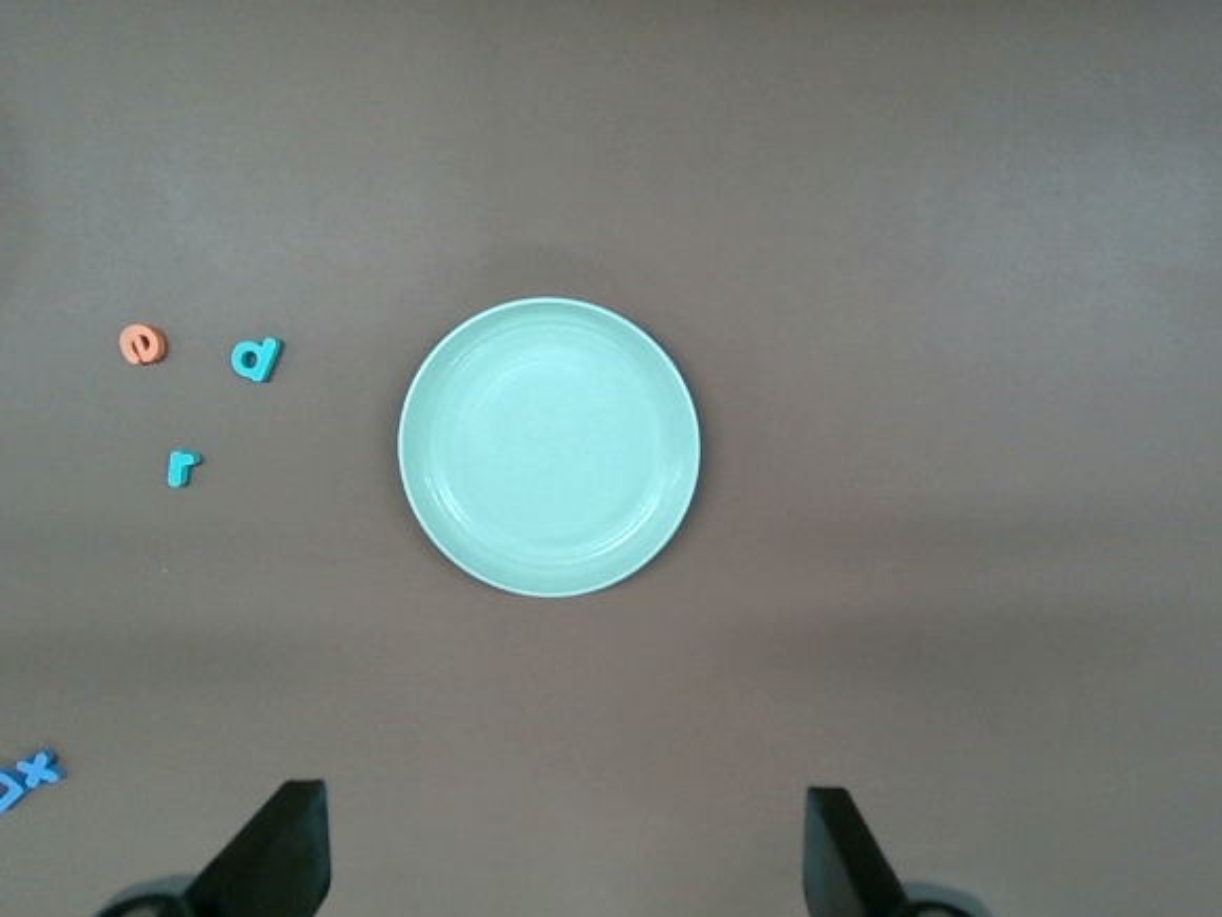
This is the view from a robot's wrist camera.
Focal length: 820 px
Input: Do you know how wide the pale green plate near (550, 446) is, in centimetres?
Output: Side to side, the width of the pale green plate near (550, 446) is about 19.9 centimetres.
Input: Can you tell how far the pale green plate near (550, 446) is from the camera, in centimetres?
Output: In this image, the depth of the pale green plate near (550, 446) is roughly 55.9 centimetres.
